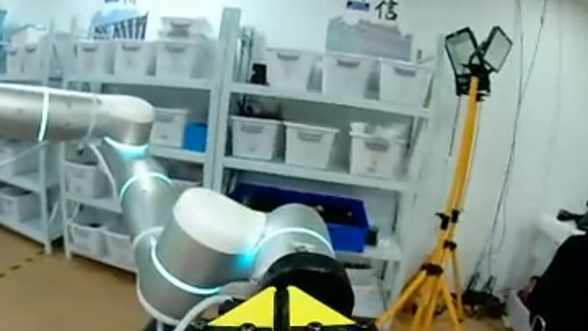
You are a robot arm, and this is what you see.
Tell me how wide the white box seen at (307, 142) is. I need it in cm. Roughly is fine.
25 cm.

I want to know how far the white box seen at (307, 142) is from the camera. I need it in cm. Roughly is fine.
186 cm.

